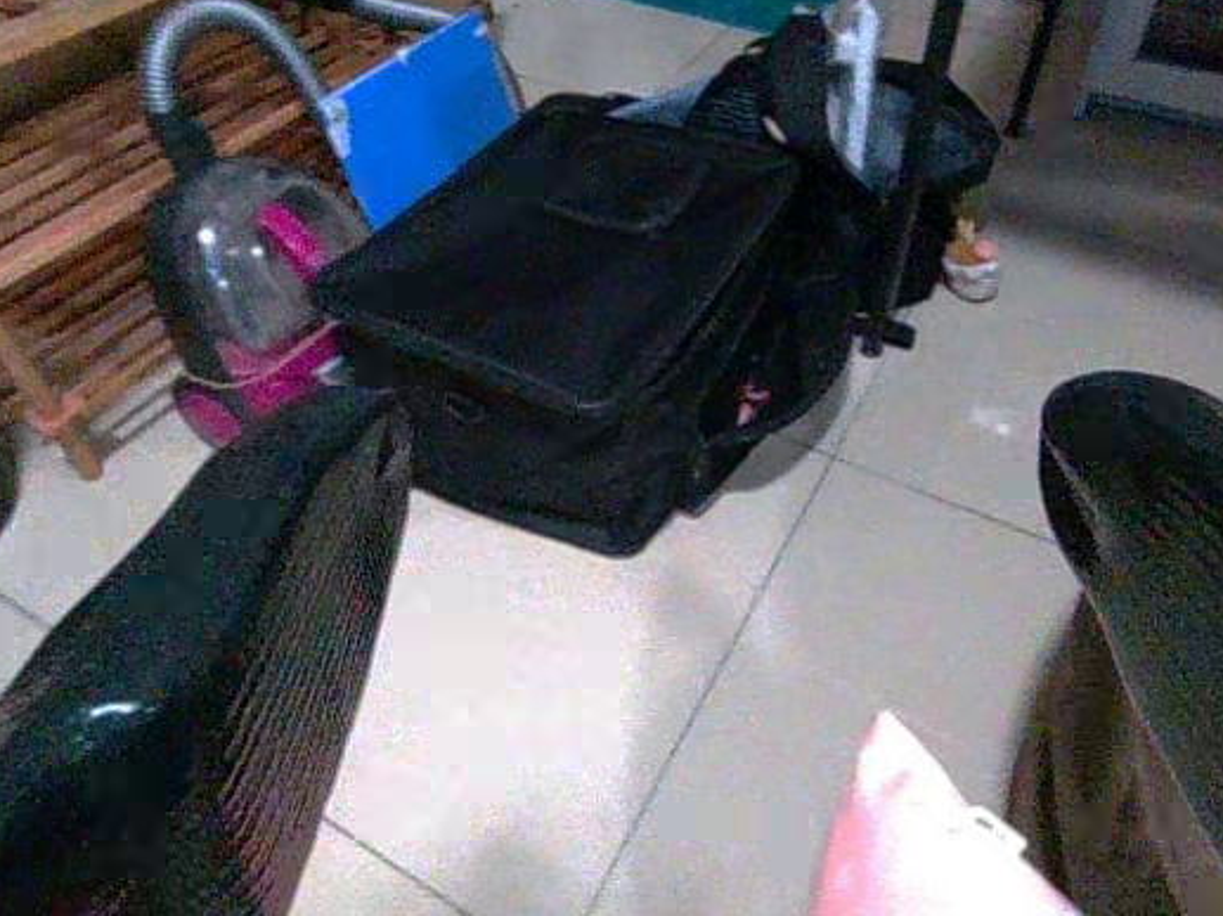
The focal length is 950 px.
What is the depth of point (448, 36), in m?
1.238
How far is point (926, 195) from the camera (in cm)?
113.4
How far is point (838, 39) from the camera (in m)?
1.149
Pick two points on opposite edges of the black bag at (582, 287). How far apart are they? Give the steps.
Real size ≈ 47.6 cm
Endpoints: (479, 154), (727, 474)
Apparent size = √((727 - 479)² + (474 - 154)²) = 405 px
